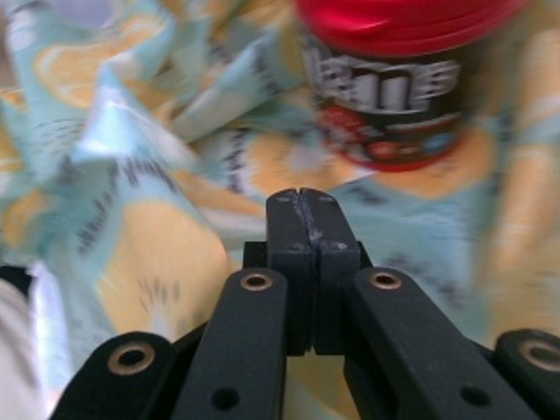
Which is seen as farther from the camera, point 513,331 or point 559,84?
point 559,84

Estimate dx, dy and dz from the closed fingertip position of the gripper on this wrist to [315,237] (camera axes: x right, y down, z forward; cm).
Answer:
(0.0, -0.1, -3.1)

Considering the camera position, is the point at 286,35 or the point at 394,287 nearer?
the point at 394,287

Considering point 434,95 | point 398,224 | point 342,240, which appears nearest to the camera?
point 342,240

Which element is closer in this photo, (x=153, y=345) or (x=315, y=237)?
(x=153, y=345)

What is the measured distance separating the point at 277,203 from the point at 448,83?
0.057m

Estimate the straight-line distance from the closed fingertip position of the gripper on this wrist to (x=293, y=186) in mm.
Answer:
40

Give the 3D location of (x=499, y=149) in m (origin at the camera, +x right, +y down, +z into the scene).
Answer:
(0.074, -0.020, 0.129)

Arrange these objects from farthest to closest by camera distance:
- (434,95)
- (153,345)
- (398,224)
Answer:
1. (398,224)
2. (434,95)
3. (153,345)

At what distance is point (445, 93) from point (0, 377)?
23.7 cm

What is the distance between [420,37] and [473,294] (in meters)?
0.077

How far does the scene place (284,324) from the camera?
2.43 inches

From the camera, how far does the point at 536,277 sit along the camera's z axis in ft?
0.370

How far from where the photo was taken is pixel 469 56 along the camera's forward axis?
0.096 m

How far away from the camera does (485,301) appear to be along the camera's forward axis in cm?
11.5

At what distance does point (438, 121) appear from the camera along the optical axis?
0.382 ft

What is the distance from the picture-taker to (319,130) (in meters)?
0.155

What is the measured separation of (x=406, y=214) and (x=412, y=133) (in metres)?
0.027

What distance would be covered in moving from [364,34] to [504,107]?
69 mm

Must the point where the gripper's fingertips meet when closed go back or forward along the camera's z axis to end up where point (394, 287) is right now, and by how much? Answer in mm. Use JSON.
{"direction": "back", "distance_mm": 41}

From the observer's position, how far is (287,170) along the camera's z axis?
0.153 metres

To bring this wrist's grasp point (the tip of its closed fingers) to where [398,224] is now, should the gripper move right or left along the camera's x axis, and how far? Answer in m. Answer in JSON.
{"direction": "right", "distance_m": 0.032}

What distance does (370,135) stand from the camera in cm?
12.6

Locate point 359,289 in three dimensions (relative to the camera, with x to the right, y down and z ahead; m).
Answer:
(0.015, 0.015, 0.070)

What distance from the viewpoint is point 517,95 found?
12.4cm

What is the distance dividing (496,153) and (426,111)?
0.038 m

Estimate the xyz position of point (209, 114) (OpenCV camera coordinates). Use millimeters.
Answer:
(-28, -37, 149)
